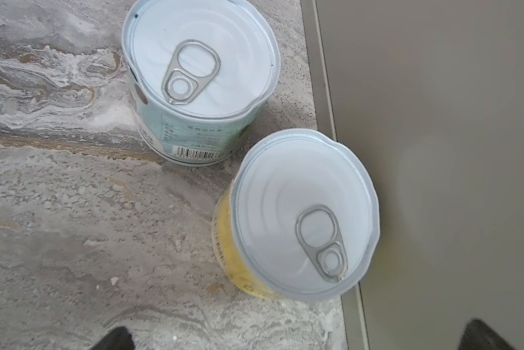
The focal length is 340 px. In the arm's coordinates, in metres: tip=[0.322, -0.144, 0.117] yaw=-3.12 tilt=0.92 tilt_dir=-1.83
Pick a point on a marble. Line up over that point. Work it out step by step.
Marble: at (11, 230)
Going straight down, the gripper lands at: (227, 327)
Error right in the image ≈ -0.108 m
Error up in the image ≈ 0.042 m
Image right, in the arm's axes = (cos(yaw), sin(yaw)) = (cos(-3.12), sin(-3.12)) = (-1.000, -0.022)
Image up, in the arm's axes = (-sin(yaw), cos(yaw)) = (0.022, -1.000)
Move = error right × image right + error up × image up = -0.108 × (-1.000, -0.022) + 0.042 × (0.022, -1.000) = (0.109, -0.040) m
New position = tip + move = (0.322, -0.144) + (0.109, -0.040) = (0.431, -0.184) m
Distance to move = √(0.109² + (-0.040)²) = 0.116 m
Lined up already (within 0.02 m)? 0.116 ≥ 0.02, so no
